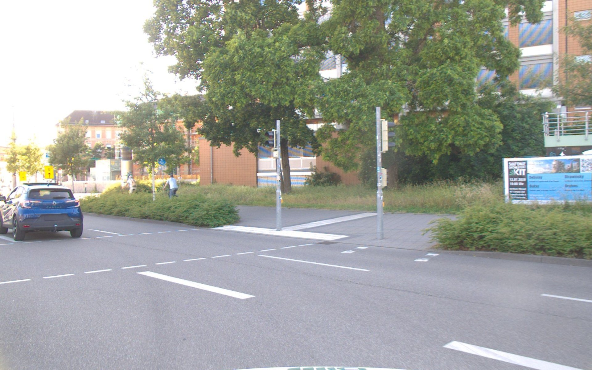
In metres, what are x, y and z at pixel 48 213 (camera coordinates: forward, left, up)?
(13.82, 7.00, -0.84)

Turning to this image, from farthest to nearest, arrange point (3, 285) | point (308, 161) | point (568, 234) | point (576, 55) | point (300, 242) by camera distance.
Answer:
point (308, 161) > point (300, 242) > point (576, 55) > point (568, 234) > point (3, 285)

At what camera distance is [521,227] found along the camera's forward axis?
35.2 feet

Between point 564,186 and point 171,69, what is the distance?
20400 millimetres

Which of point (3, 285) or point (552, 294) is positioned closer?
point (552, 294)

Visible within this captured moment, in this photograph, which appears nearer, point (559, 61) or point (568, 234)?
point (568, 234)

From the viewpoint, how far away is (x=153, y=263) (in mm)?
10018

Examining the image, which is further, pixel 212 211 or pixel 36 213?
pixel 212 211

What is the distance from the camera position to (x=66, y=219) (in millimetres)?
14184

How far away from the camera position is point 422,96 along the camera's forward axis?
22.0 metres

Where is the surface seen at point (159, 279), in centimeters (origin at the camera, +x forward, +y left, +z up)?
(838, 238, -156)

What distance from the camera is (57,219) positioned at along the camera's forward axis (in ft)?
45.9

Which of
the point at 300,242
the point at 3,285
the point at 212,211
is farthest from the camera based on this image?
the point at 212,211

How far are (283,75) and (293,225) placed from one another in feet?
23.2

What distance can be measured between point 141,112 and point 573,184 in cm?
1746

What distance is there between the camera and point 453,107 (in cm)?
2173

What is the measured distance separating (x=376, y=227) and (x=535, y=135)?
1550cm

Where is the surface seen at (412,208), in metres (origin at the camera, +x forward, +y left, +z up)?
(20.32, -4.56, -1.04)

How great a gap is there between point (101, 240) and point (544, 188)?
15805mm

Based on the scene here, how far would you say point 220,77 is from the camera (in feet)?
73.1

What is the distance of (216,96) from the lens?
72.2ft

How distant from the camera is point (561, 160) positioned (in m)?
18.5

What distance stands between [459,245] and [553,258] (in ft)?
6.95
